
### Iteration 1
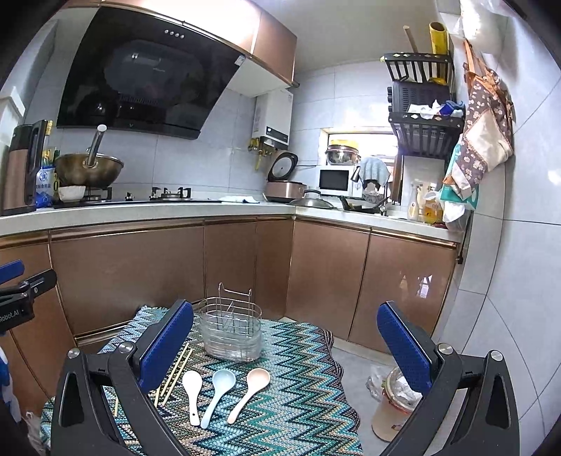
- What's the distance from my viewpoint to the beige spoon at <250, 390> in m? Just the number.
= 0.356

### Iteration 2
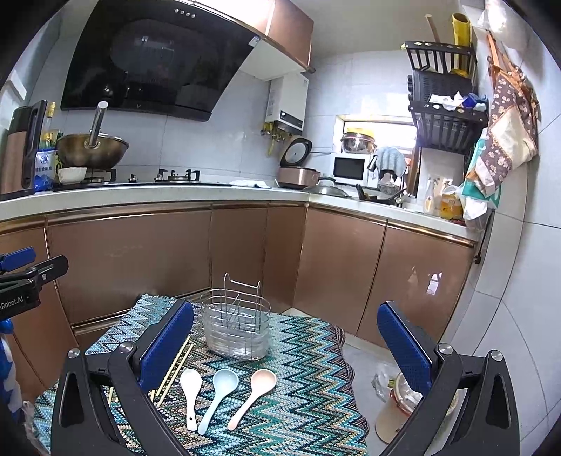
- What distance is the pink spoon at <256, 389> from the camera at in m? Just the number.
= 0.334
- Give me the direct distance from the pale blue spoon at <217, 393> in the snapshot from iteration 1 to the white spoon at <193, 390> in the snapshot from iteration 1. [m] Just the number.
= 0.051
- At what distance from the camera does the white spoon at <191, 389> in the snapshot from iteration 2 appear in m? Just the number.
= 0.302
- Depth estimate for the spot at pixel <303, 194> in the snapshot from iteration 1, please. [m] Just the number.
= 1.647
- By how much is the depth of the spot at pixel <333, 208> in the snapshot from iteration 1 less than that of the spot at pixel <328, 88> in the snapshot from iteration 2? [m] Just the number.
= 0.329
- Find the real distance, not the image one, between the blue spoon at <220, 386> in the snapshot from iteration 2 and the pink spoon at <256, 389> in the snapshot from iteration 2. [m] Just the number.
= 0.067
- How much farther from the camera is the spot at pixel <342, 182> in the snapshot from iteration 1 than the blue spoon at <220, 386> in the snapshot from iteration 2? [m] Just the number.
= 1.256
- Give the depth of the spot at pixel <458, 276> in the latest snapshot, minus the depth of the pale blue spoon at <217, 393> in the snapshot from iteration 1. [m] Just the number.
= 0.393
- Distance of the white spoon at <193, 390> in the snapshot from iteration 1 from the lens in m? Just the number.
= 0.325
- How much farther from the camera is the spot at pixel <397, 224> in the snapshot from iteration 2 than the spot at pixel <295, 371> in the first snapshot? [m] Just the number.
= 0.464
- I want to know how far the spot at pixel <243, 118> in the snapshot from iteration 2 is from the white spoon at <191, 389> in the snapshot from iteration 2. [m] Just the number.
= 1.541
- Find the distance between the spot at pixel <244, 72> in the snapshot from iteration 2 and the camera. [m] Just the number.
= 1.196
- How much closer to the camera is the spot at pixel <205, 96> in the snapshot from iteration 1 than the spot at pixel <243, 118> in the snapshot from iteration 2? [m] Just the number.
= 0.402
